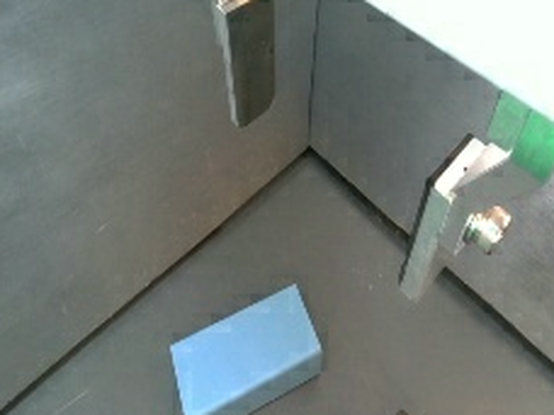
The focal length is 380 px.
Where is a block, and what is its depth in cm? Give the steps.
Position in the image: (244, 362)
Edge pixels: (180, 395), (312, 329)
Size in the image = sqrt((312 - 180)^2 + (395 - 329)^2) = 148 px
Actual size: about 9.9 cm
Depth = focal length * actual size / size in the image = 380 * 9.9 / 148 = 25.4 cm
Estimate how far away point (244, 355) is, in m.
0.272
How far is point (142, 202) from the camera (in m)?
0.322
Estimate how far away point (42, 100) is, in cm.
28.2
